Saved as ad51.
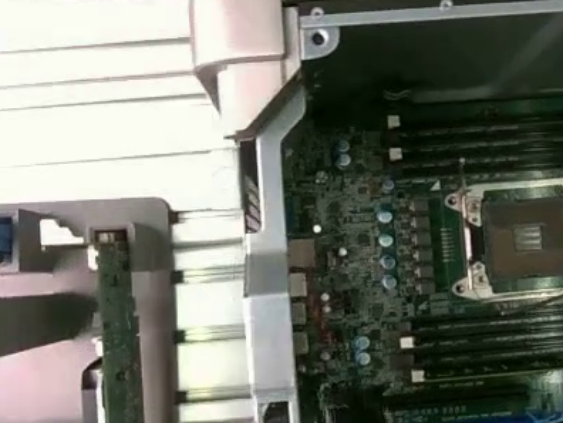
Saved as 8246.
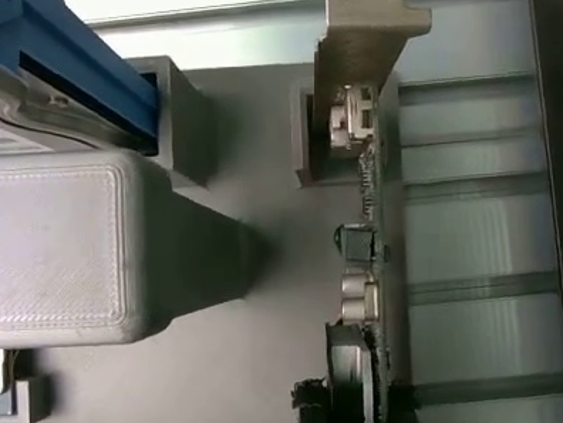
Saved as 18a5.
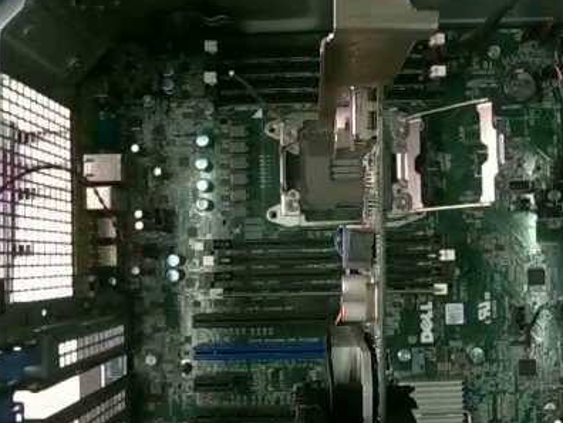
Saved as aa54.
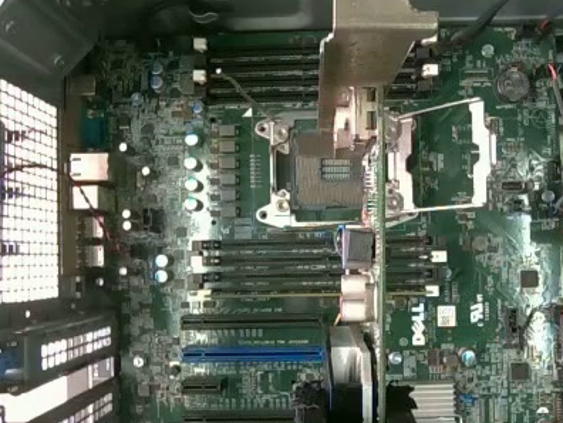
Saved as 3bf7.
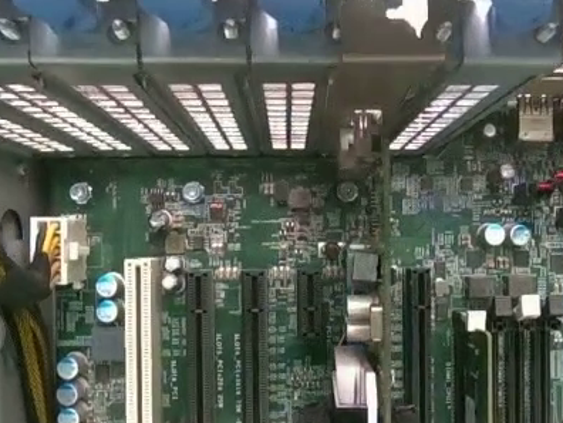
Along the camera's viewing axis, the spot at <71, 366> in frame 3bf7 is 20.5 centimeters out.
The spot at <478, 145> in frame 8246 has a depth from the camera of 21.9 centimeters.
